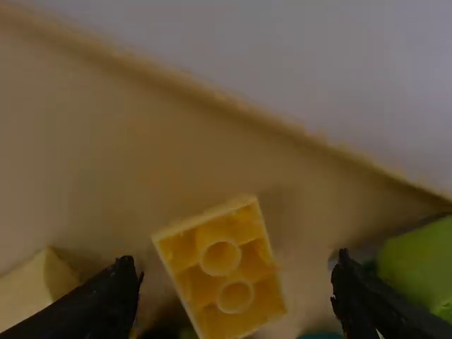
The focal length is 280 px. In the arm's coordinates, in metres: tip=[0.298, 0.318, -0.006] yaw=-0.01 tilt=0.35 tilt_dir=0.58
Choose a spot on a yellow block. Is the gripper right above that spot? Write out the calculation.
Yellow block: at (219, 257)
Going straight down, the gripper lands at: (233, 272)
Gap right in the picture ~ -0.005 m
Gap up in the picture ~ 0.008 m
Picture right, in the arm's axes = (cos(yaw), sin(yaw)) = (cos(-0.01), sin(-0.01)) = (1.000, -0.010)
Picture up, in the arm's axes = (-sin(yaw), cos(yaw)) = (0.010, 1.000)
Move = gap right * picture right + gap up * picture up = -0.005 * (1.000, -0.010) + 0.008 * (0.010, 1.000) = (-0.005, 0.008) m
New position = tip + move = (0.298, 0.318) + (-0.005, 0.008) = (0.293, 0.326) m
Length of the move = sqrt((-0.005)**2 + 0.008**2) = 0.009 m
Lined up (within 0.02 m)? 0.009 < 0.02, so yes
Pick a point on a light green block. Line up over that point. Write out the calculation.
Light green block: at (420, 265)
Going straight down, the gripper lands at: (233, 272)
Gap right in the picture ~ 0.063 m
Gap up in the picture ~ 0.001 m
Picture right, in the arm's axes = (cos(yaw), sin(yaw)) = (cos(-0.01), sin(-0.01)) = (1.000, -0.010)
Picture up, in the arm's axes = (-sin(yaw), cos(yaw)) = (0.010, 1.000)
Move = gap right * picture right + gap up * picture up = 0.063 * (1.000, -0.010) + 0.001 * (0.010, 1.000) = (0.063, 0.000) m
New position = tip + move = (0.298, 0.318) + (0.063, 0.000) = (0.361, 0.318) m
Length of the move = sqrt(0.063**2 + 0.000**2) = 0.063 m
Lined up to begin with (within 0.02 m)? 0.063 >= 0.02, so no
